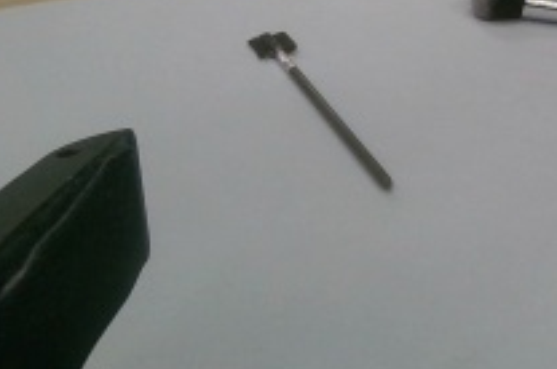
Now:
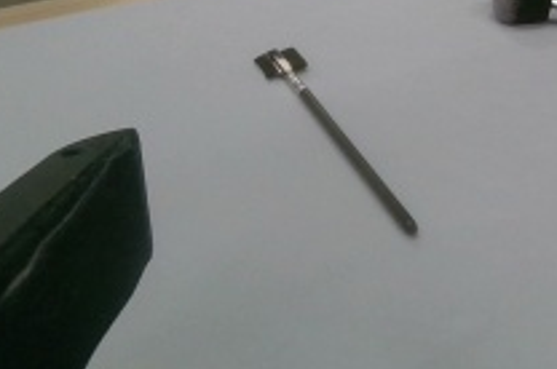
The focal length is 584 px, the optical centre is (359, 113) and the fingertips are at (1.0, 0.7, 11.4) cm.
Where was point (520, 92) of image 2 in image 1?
[493, 78]
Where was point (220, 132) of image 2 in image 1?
[214, 104]
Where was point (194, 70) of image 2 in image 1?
[189, 51]
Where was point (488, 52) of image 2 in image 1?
[467, 44]
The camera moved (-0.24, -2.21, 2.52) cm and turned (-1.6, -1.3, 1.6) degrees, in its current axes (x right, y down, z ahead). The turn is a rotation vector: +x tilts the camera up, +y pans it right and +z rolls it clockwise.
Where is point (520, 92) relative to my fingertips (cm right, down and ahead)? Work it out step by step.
Match in image 1: (493, 78)
Lens distortion: small
With the camera's turn undone = (493, 78) rotated by (1.6, 1.3, -1.6) degrees = (506, 57)
Parallax in y = 57 − 92 = -35 px
Pixels from centre = 57 − 113 = -56 px
Depth = (focal length × move down − pixels from centre × move ahead) / parallax = (584 × (-2.21) − (-56) × 2.52) / (-35) = (-1290.64 − (-141.12)) / (-35) = -1149.52 / (-35) = 32.8 cm
Right of the camera = (x − centre x) × depth / focal length = (520 − 359) × 32.8 / 584 = 9.0 cm
Down from the camera = (y − centre y) × depth / focal length = (92 − 113) × 32.8 / 584 = -1.2 cm
From the fingertips = (right, down, depth) − fingertips = (9.0, -1.2, 32.8) − (1.0, 0.7, 11.4) = (8.0, -1.9, 21.4) cm
If I closed now, would that point be between the fingertips? no
